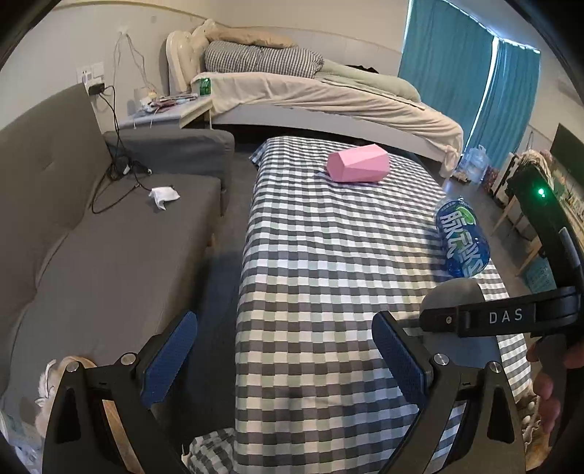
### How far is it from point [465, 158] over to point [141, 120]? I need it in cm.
~334.9 cm

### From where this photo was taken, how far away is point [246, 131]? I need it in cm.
Looks like 154.4 cm.

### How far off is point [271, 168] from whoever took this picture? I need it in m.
Its depth is about 0.354 m.

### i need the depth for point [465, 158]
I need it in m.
Approximately 2.027 m.

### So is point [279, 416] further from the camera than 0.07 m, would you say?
yes

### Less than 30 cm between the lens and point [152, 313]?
no

